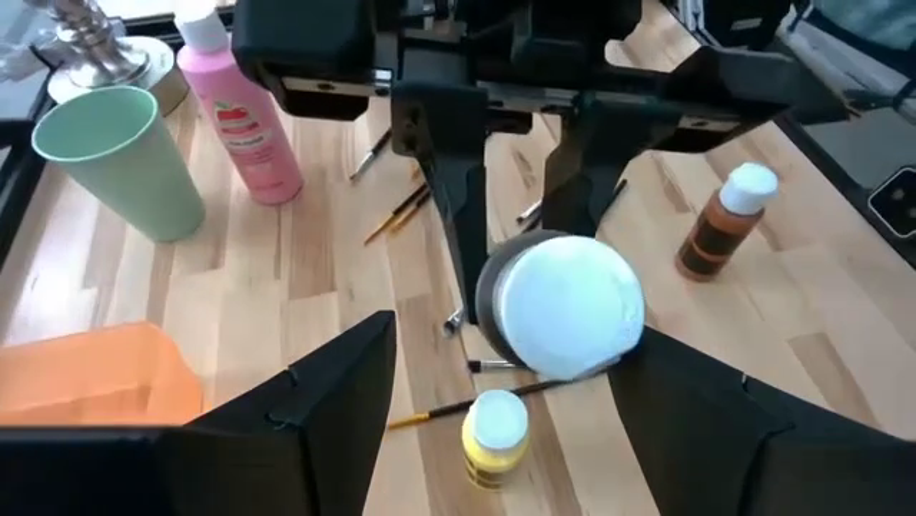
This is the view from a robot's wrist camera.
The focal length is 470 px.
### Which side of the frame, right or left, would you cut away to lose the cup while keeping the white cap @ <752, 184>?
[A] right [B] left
[B]

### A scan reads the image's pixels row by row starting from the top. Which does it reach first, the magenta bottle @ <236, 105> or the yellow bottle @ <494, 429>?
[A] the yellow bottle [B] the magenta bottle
[B]

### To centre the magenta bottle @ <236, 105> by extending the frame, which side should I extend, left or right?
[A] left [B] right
[A]

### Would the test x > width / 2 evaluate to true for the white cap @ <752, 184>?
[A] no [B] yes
[B]

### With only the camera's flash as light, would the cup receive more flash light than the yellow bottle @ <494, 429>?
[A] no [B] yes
[A]

